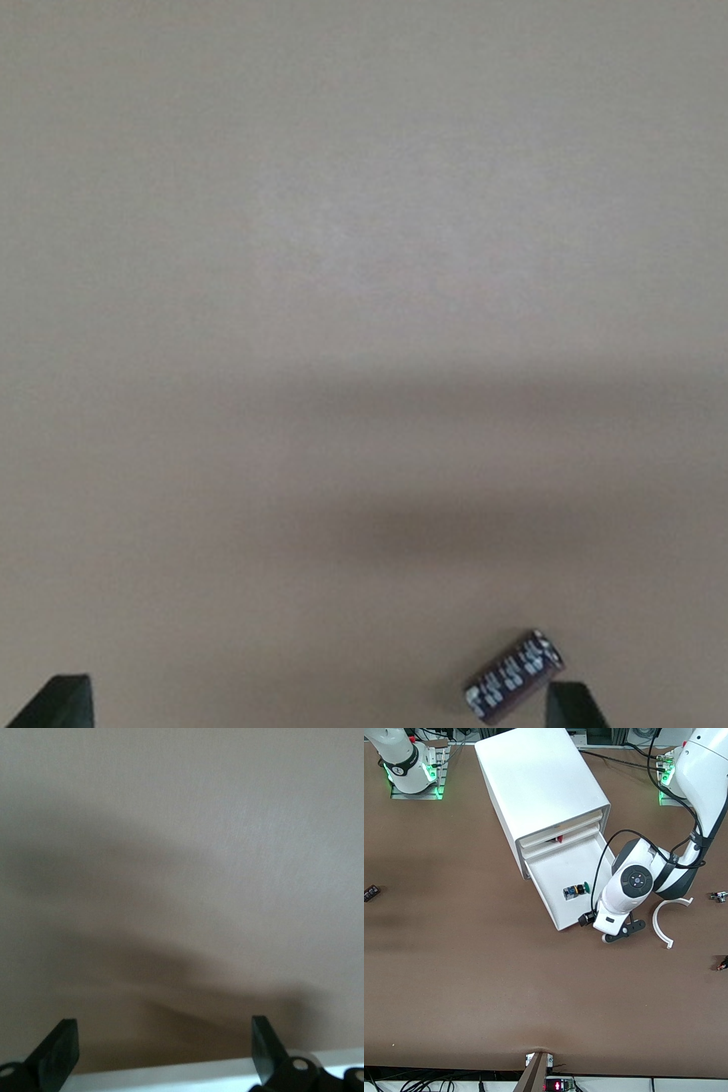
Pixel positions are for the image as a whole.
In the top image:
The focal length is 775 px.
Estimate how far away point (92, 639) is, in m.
0.528
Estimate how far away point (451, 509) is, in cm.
49.3
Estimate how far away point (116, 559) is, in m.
0.517
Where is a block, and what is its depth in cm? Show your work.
Pixel: (511, 678)
Opposite edges: (471, 711), (551, 645)
Size in the image = √((551 - 471)² + (711 - 645)²) = 104 px
Actual size ≈ 6.6 cm
Depth = focal length · actual size / size in the image = 775 · 6.6 / 104 = 49.2 cm
